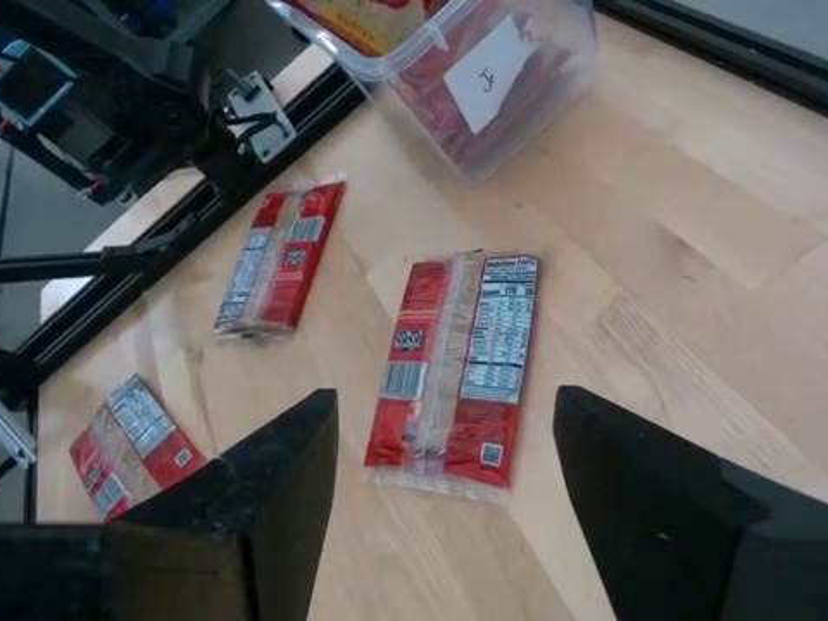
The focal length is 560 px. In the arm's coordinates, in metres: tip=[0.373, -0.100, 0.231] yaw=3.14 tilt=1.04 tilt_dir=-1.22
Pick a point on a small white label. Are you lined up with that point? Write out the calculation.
Small white label: at (482, 76)
Spot straight below the gripper: (654, 573)
Error right in the picture ≈ -0.020 m
Error up in the picture ≈ 0.303 m
Picture right, in the arm's axes = (cos(yaw), sin(yaw)) = (cos(3.14), sin(3.14)) = (-1.000, 0.002)
Picture up, in the arm's axes = (-sin(yaw), cos(yaw)) = (-0.002, -1.000)
Move = error right × picture right + error up × picture up = -0.020 × (-1.000, 0.002) + 0.303 × (-0.002, -1.000) = (0.019, -0.303) m
New position = tip + move = (0.373, -0.100) + (0.019, -0.303) = (0.392, -0.403) m
Distance to move = √(0.019² + (-0.303)²) = 0.304 m
Lined up (within 0.02 m)? 0.304 ≥ 0.02, so no
